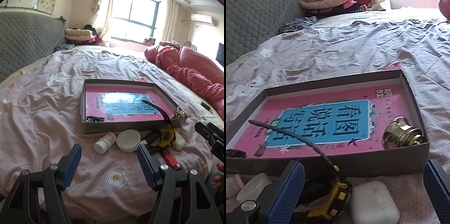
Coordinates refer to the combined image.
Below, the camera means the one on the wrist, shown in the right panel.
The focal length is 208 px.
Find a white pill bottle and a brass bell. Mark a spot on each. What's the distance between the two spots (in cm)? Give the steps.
White pill bottle: at (226, 187), depth: about 20.9 cm
Brass bell: at (403, 136), depth: about 21.6 cm
Gap across the image: about 23.1 cm
Depth gap = 21.6 - 20.9 = 0.7 cm
Distance = sqrt(gap across the image^2 + depth gap^2) = sqrt(23.1^2 + 0.7^2) = 23.1 cm
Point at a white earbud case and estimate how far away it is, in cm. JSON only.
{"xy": [374, 207], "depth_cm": 18.1}
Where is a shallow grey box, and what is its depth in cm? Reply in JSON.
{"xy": [387, 167], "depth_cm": 22.0}
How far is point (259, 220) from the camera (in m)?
0.065
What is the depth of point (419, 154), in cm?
21.0
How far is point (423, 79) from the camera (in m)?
0.428
